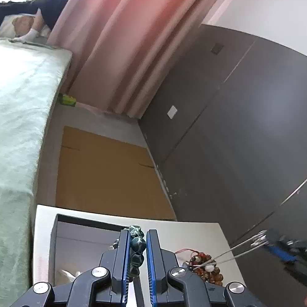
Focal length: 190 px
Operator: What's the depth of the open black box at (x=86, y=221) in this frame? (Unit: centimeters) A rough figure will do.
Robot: Somewhere near 22 cm.
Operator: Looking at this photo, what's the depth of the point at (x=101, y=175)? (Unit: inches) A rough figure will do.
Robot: It's 41 in away.
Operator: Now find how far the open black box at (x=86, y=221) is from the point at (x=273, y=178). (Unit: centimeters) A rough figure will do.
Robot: My estimate is 76 cm.
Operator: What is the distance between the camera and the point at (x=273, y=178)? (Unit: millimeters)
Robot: Close to 689 mm.
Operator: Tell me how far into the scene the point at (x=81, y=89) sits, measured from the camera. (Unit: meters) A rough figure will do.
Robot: I'd estimate 1.45 m.
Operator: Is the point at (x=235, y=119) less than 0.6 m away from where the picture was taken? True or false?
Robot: False
